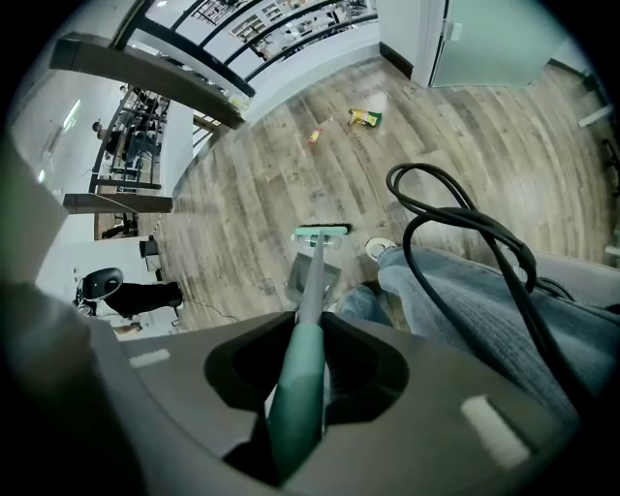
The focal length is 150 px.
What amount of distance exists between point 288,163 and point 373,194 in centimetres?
50.4

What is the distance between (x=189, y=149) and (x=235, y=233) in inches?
88.70

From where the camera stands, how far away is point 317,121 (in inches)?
27.14

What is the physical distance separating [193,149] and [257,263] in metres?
2.56

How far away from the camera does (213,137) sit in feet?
3.40

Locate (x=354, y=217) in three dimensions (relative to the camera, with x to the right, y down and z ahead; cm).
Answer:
(20.9, -12.5, 68.3)

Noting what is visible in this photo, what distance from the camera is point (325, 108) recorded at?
2.174ft

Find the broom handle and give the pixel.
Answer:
[298,383]

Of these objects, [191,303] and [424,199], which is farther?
[191,303]

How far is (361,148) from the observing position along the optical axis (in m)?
0.63

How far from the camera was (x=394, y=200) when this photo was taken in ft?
1.98

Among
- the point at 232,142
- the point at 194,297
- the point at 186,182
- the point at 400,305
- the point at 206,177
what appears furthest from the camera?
the point at 194,297

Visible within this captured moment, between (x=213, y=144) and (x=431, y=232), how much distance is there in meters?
1.73

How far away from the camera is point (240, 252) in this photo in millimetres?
997

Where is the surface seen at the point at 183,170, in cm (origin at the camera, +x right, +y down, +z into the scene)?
(-188.8, -109.5, 164.8)

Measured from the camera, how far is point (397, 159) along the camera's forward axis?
1.878 feet

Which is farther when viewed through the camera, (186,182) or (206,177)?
(186,182)

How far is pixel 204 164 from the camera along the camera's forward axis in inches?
43.50
